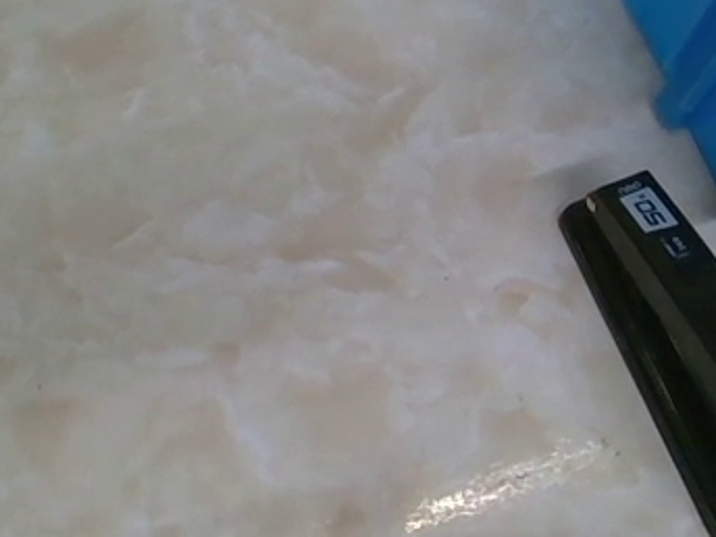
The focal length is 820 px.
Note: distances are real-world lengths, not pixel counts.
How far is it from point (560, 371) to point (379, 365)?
0.07 meters

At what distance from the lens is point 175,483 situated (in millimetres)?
329

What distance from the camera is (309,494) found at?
0.33 m

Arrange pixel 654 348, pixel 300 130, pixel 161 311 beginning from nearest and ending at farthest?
pixel 654 348, pixel 161 311, pixel 300 130

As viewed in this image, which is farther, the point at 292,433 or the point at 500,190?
the point at 500,190

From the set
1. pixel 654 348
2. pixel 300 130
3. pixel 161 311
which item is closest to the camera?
pixel 654 348

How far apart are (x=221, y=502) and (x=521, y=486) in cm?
12.0

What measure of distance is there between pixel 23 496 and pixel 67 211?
12.4 cm

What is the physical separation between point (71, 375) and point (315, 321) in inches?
4.16

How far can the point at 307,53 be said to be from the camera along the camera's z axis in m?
0.39

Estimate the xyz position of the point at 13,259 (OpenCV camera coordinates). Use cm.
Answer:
(-15.3, -0.4, 35.7)

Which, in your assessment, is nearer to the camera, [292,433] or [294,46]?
[292,433]

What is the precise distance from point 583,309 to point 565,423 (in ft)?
0.16

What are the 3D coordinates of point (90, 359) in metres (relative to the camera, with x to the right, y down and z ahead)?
(-0.114, 0.038, 0.344)

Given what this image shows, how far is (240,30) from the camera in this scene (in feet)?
1.28

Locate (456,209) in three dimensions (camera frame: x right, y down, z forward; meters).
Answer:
(0.043, -0.026, 0.361)

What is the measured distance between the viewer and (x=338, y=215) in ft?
1.18

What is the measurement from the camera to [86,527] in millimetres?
324

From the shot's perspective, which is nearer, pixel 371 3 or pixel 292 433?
pixel 292 433

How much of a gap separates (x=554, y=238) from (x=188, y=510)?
0.19 metres

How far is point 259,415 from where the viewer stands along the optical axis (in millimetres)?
336

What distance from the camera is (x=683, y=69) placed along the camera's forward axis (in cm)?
33.4

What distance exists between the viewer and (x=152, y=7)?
1.291 ft
